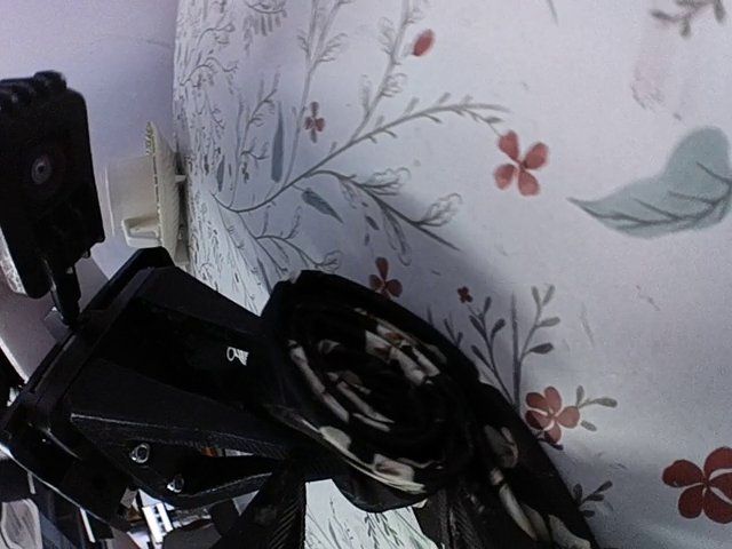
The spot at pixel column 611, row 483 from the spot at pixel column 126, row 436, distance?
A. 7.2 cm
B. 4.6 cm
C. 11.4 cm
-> C
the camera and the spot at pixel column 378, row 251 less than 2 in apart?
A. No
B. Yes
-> A
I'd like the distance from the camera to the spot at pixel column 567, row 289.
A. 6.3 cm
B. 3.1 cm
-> A
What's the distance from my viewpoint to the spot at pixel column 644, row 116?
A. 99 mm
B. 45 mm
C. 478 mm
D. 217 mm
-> B
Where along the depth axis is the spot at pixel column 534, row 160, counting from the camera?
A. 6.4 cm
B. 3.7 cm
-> A
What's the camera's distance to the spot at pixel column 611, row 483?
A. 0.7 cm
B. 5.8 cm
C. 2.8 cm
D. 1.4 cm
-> B
